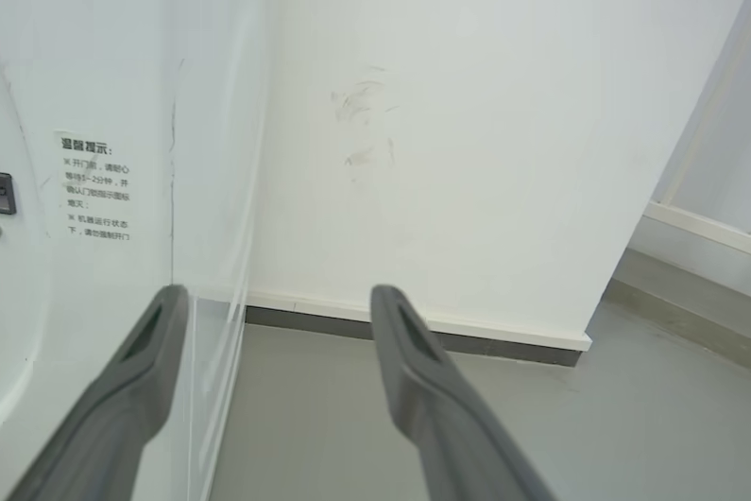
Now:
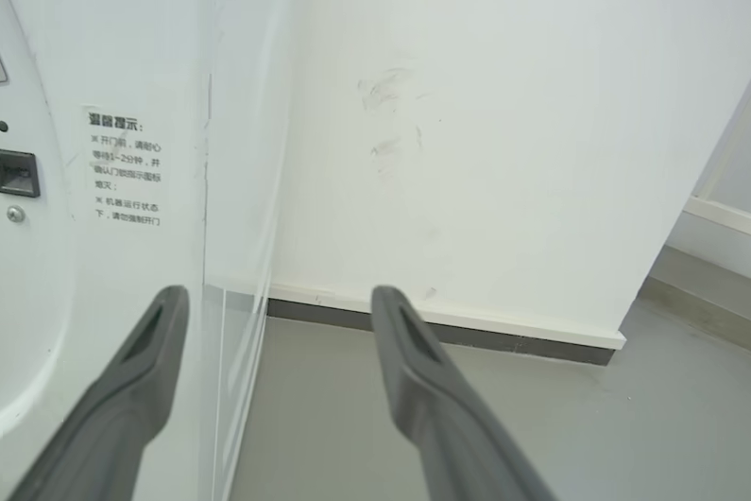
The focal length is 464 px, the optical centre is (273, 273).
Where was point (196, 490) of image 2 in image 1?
[171, 491]
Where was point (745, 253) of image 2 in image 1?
[706, 256]
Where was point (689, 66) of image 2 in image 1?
[643, 79]
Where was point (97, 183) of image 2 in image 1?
[70, 202]
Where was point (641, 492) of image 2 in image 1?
[607, 487]
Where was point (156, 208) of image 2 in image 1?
[125, 225]
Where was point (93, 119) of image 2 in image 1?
[66, 143]
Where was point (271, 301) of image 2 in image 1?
[248, 307]
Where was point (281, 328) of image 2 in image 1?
[258, 334]
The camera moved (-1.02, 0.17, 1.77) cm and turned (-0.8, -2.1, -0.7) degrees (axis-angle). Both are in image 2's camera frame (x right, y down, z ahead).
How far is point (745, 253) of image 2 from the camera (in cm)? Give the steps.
Match in image 1: (706, 256)
Lens distortion: too large to triangulate
Depth ≈ 114.4 cm
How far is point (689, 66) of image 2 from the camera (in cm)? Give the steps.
Match in image 1: (643, 79)
Lens distortion: too large to triangulate
Depth ≈ 67.0 cm
